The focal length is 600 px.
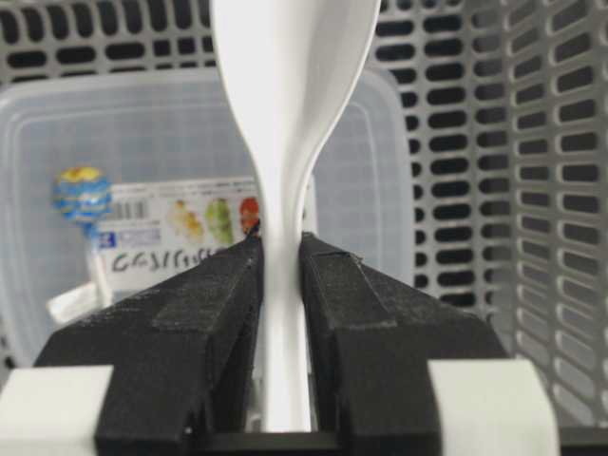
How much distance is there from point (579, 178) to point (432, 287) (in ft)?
0.373

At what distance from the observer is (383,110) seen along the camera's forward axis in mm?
298

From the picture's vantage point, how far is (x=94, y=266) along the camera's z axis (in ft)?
0.956

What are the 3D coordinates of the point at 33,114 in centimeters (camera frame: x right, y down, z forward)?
(-12.5, -5.3, 29.2)

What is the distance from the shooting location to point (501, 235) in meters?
0.377

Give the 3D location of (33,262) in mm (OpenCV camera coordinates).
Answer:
(-128, 19, 298)

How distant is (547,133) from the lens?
0.318m

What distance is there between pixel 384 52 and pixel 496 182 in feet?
0.348

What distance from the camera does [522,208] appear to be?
35.1cm

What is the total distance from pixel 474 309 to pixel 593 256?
0.105 m

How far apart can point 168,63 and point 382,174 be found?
144 millimetres

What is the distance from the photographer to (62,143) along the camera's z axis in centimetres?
29.3

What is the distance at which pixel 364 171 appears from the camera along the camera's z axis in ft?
0.994

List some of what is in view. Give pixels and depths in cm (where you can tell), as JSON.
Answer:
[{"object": "printed label", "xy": [144, 235], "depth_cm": 29.8}, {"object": "slotted basket walls", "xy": [560, 190], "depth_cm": 31.3}, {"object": "glossy white chinese spoon", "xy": [286, 142]}]

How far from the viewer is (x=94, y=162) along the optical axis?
11.58 inches
